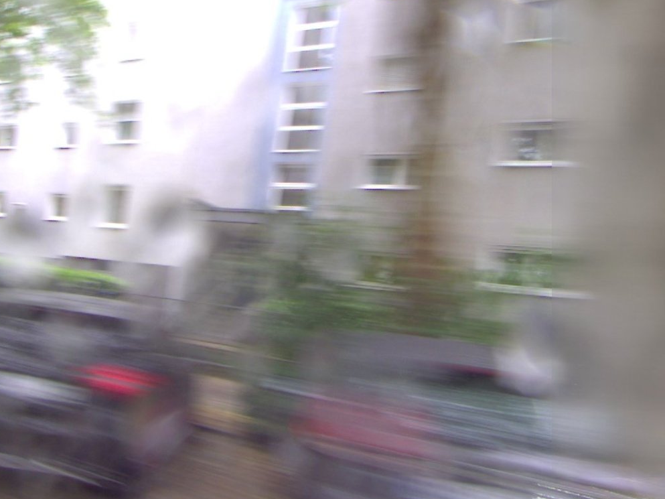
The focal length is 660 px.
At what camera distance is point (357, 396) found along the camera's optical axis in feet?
11.4

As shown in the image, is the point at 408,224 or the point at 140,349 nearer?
the point at 140,349

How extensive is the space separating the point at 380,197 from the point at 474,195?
3.98 meters

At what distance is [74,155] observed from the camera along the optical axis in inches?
898

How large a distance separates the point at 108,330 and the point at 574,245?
1233cm

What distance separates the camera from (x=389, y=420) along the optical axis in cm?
293

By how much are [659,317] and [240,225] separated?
11.3 m

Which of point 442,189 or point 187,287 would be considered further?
point 187,287

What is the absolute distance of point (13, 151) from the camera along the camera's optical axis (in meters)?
26.6

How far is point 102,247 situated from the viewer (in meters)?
21.7

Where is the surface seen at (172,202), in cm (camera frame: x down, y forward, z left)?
(-141, 2065, 506)

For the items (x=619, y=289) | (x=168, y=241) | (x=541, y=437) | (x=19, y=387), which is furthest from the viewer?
(x=168, y=241)

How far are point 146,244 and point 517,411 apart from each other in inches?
748

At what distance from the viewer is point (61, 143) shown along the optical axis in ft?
84.4

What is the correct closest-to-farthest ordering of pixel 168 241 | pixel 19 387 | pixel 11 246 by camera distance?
pixel 19 387, pixel 168 241, pixel 11 246

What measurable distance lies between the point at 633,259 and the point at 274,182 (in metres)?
12.7

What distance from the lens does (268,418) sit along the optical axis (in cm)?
721

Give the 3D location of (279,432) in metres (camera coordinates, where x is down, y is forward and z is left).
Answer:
(1.91, 7.03, 0.58)

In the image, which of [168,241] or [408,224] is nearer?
[408,224]

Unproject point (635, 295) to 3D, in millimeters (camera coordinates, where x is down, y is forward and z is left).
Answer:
(943, 14064, -6105)

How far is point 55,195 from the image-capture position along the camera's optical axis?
25.4m

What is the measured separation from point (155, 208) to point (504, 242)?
11.1 metres

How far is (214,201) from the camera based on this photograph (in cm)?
2194
